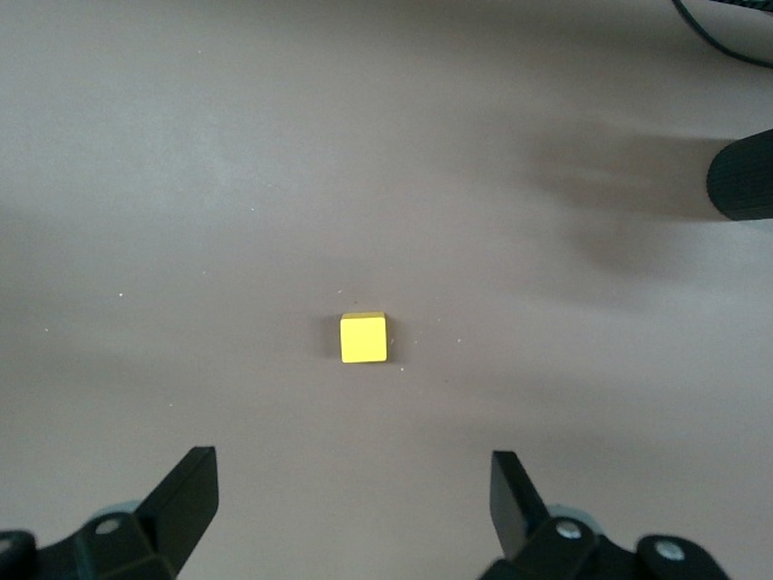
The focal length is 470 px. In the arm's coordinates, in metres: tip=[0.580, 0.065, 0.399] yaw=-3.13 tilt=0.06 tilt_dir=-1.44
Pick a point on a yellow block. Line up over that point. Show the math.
Yellow block: pixel (364, 329)
Spot straight below the gripper: (379, 327)
Error right in the image ≈ -0.016 m
Error up in the image ≈ -0.002 m
Image right, in the arm's axes = (cos(yaw), sin(yaw)) = (cos(-3.13), sin(-3.13)) = (-1.000, -0.012)
Image up, in the arm's axes = (-sin(yaw), cos(yaw)) = (0.012, -1.000)
Move = error right × image right + error up × image up = -0.016 × (-1.000, -0.012) + (-0.002) × (0.012, -1.000) = (0.016, 0.002) m
Target = tip + move = (0.580, 0.065) + (0.016, 0.002) = (0.596, 0.067) m
Length of the move = √(0.016² + 0.002²) = 0.016 m
Lined up before the move (within 0.02 m)? 0.016 < 0.02, so yes
